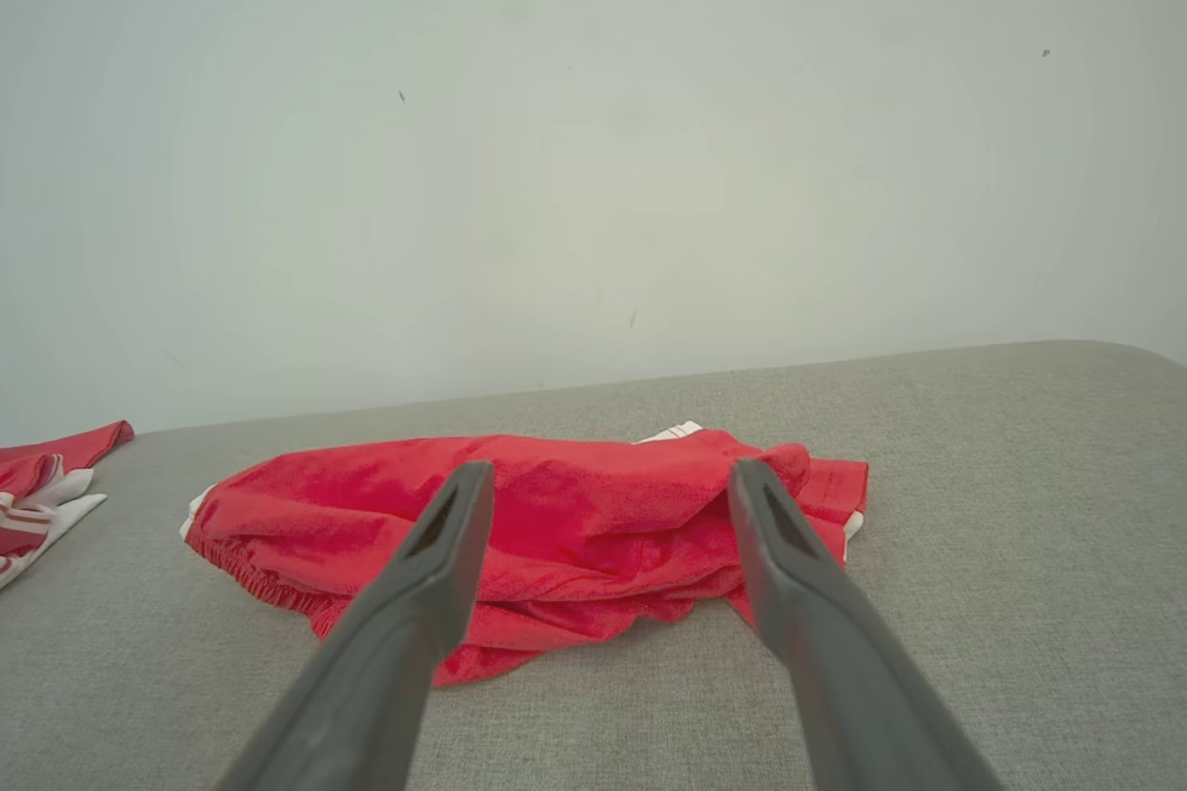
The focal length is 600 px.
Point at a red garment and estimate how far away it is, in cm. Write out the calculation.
Location: (611, 550)
Edge pixels: (522, 438), (533, 657)
Size in pixels = √((533 - 522)² + (657 - 438)²) = 219 px
Real size ≈ 9.7 cm
Depth = focal length × real size / size in pixels = 600 × 9.7 / 219 = 26.6 cm
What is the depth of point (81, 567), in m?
0.375
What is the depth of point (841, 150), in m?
0.535
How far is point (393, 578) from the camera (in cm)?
8.0
